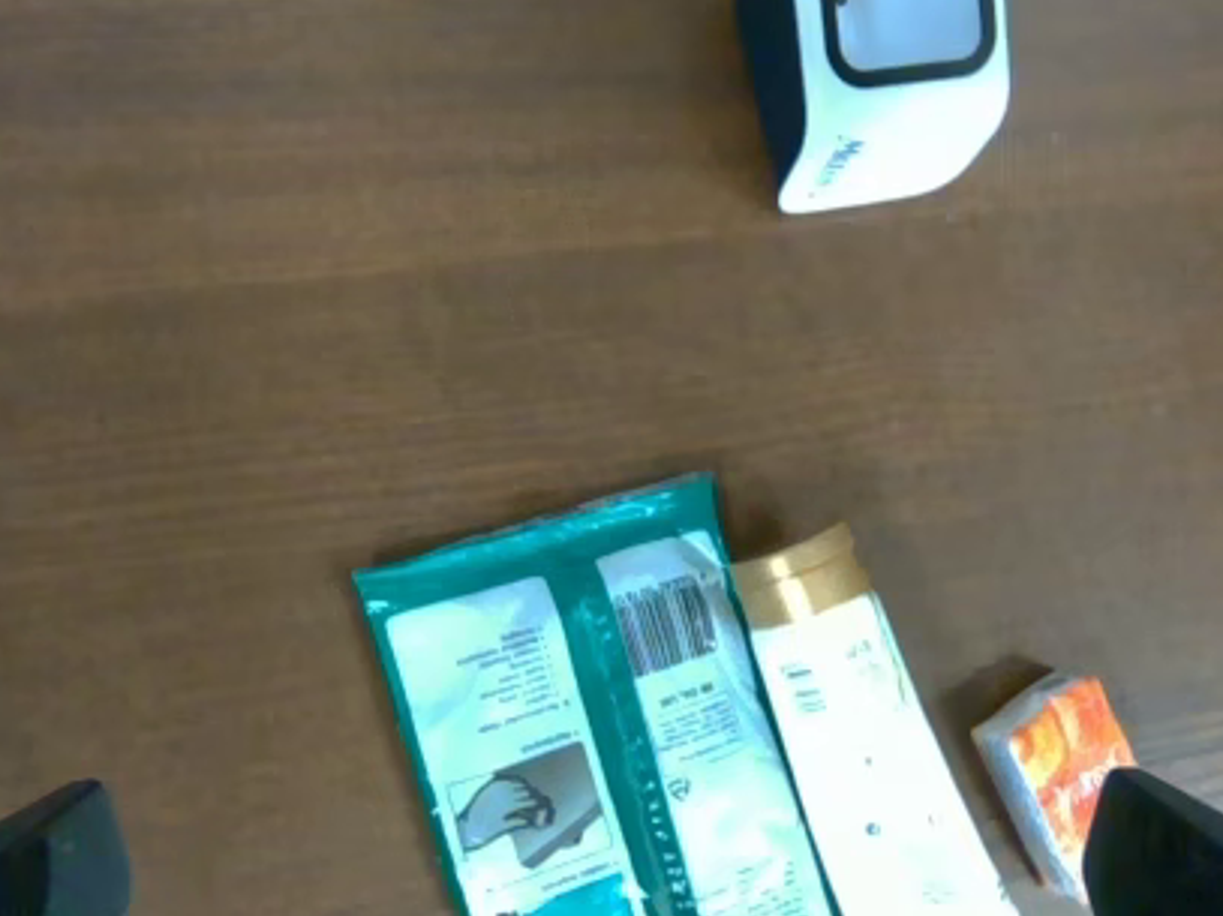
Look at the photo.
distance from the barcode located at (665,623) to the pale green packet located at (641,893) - 9.7 cm
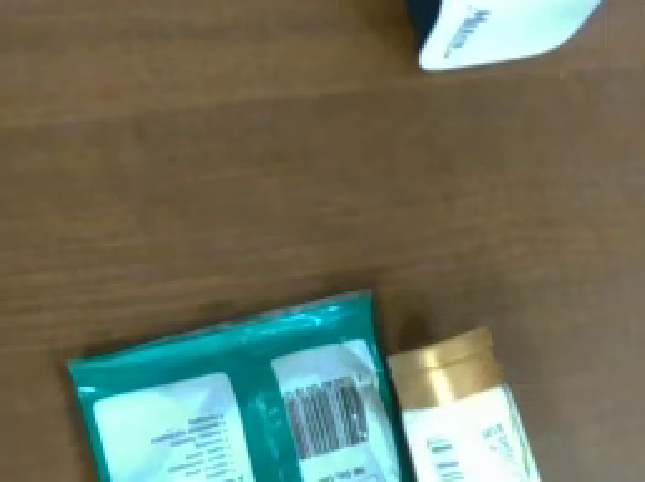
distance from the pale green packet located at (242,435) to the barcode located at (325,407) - 4.0 cm
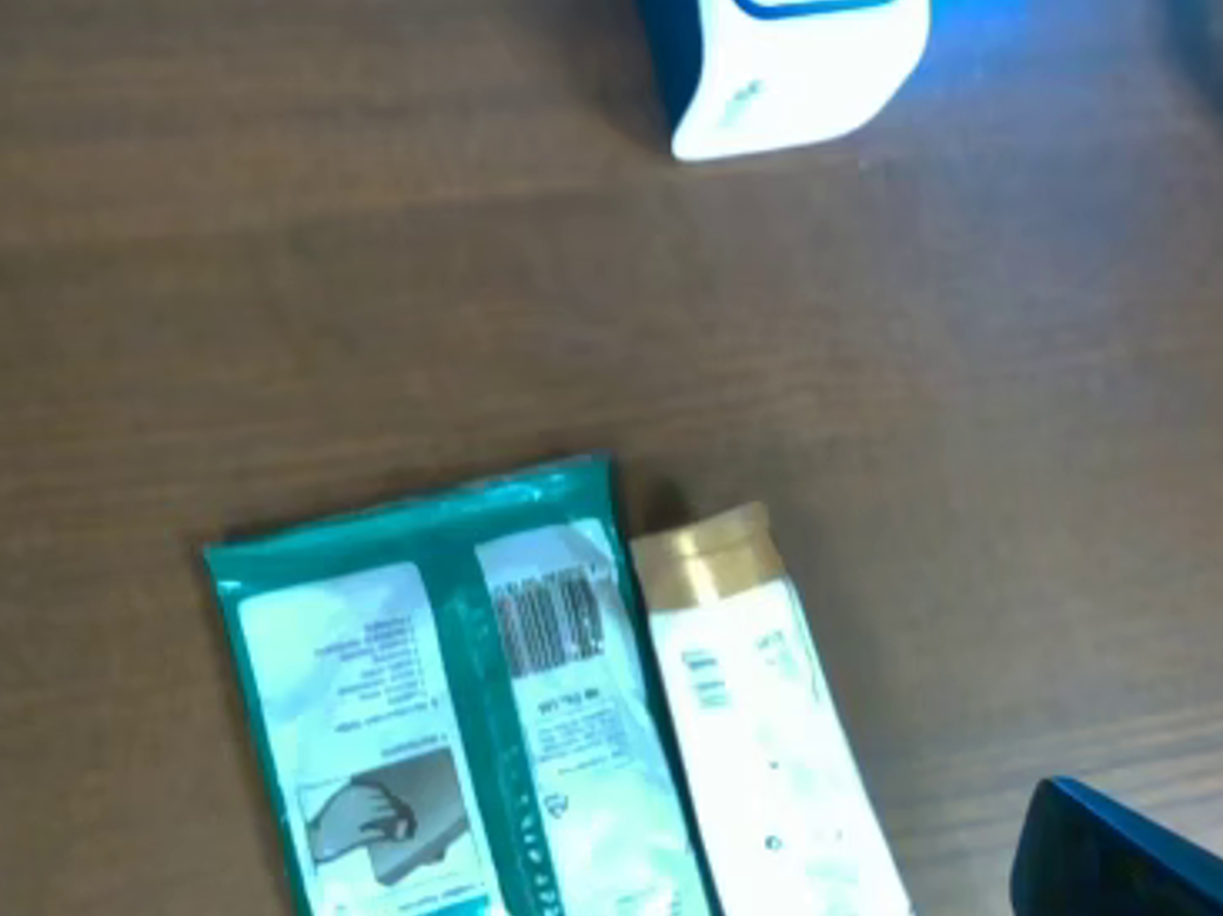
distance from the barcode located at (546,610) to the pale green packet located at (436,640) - 4.0 cm
